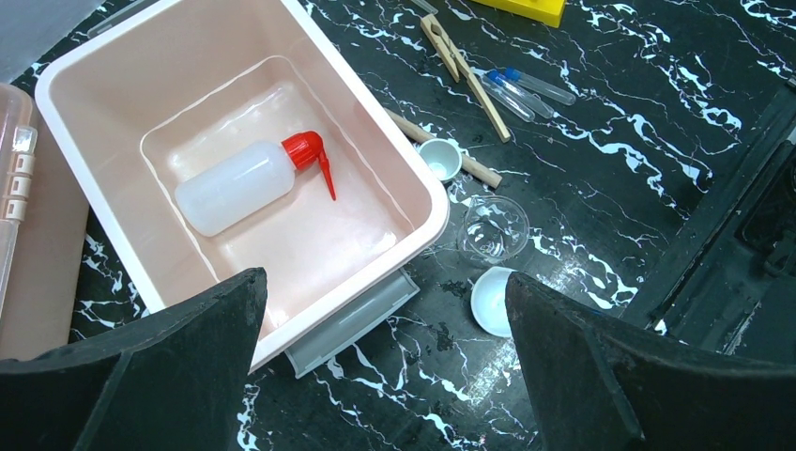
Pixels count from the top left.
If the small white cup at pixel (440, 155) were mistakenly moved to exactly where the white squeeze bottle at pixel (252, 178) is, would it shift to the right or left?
left
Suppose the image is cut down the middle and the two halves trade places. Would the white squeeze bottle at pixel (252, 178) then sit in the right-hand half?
yes
